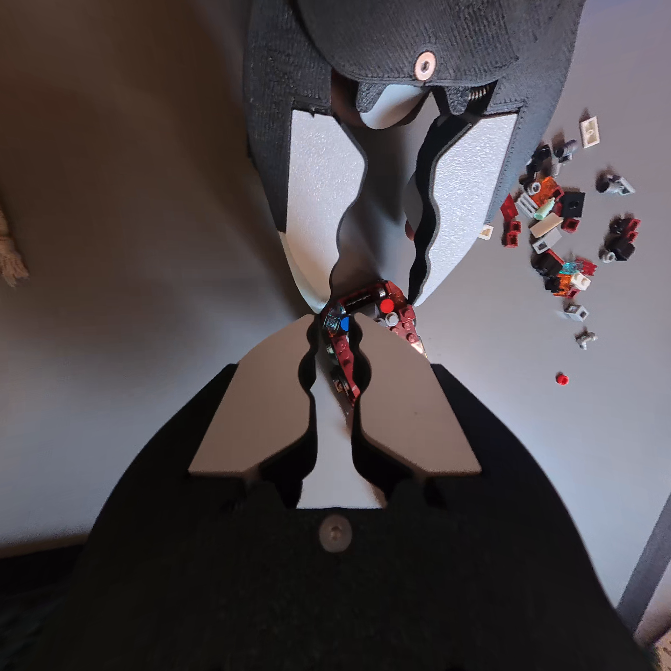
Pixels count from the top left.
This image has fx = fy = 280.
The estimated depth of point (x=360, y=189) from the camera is 11 cm.
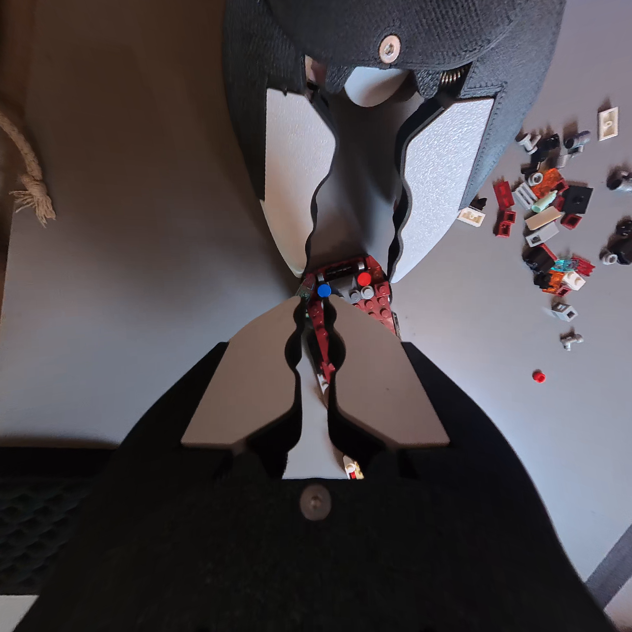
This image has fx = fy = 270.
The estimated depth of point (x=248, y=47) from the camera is 8 cm.
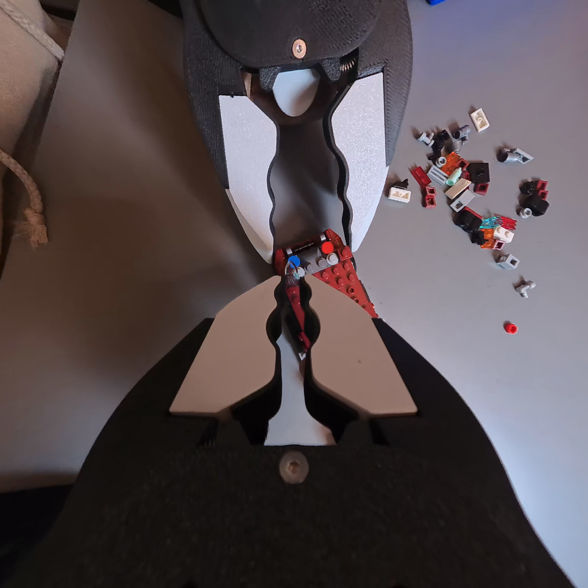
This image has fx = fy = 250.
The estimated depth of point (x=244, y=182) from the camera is 13 cm.
